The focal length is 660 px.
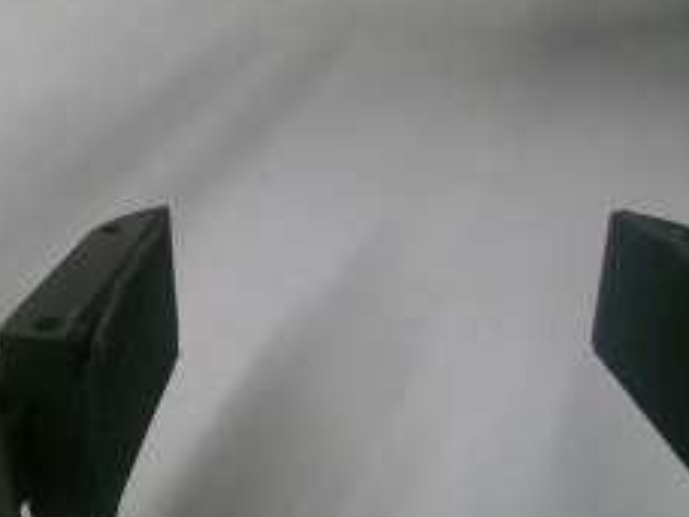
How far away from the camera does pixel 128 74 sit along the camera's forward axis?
0.182 meters

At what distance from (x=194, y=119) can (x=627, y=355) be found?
4.97 inches

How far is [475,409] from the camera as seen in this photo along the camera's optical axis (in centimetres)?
14.8

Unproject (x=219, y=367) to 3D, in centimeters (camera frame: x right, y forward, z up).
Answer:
(-2.7, 14.2, -2.4)

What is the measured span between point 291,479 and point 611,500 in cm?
6.9

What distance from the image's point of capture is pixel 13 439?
2.55 inches

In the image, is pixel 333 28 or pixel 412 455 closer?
pixel 412 455

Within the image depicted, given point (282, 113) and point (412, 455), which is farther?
point (282, 113)

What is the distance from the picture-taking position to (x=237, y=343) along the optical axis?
0.146 meters

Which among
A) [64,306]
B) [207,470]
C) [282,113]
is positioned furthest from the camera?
[282,113]

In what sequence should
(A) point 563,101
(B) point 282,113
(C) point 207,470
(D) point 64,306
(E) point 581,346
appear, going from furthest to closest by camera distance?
(A) point 563,101, (B) point 282,113, (E) point 581,346, (C) point 207,470, (D) point 64,306

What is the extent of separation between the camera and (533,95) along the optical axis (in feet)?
0.676

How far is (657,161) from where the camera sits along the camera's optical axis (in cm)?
20.0

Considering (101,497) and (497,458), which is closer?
(101,497)

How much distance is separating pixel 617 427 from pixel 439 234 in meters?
0.062

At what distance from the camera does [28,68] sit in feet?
0.582

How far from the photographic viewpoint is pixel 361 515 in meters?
0.132

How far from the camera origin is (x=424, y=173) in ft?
0.596

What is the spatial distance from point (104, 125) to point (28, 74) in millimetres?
28

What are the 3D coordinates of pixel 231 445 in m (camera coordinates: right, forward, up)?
(-0.023, 0.134, -0.038)

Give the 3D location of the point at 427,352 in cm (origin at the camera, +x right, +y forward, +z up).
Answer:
(1.9, 15.3, -2.2)

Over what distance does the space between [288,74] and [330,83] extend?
0.013m

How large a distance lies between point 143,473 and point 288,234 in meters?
0.065
